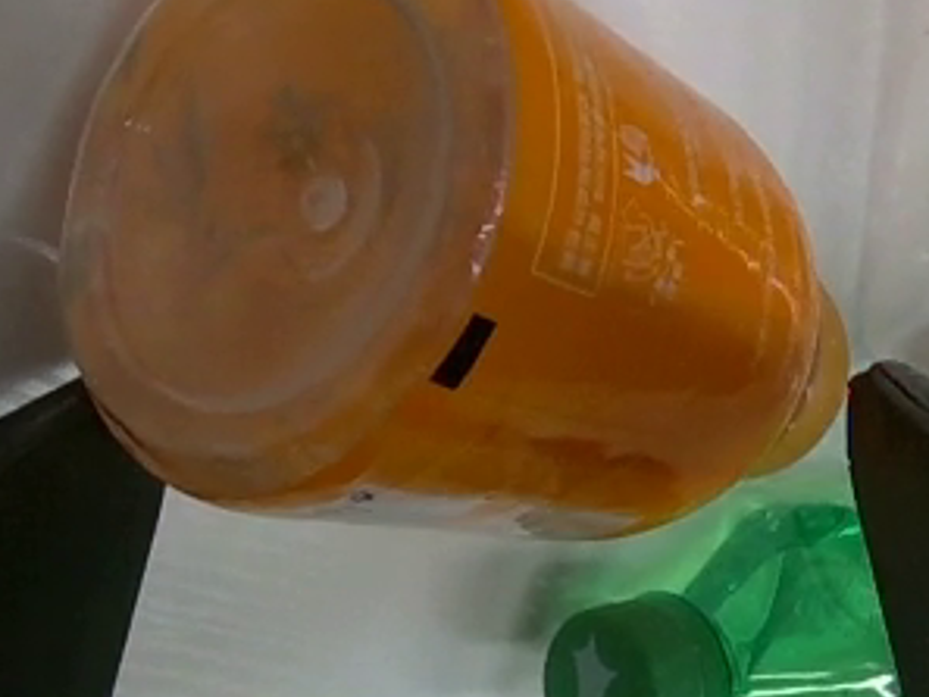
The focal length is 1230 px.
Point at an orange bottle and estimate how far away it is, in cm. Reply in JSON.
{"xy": [417, 254], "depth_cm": 10.2}
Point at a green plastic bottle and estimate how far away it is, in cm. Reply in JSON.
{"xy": [752, 676], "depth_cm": 22.1}
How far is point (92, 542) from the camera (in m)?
0.128
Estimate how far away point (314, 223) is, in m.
0.112
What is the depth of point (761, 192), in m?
0.143
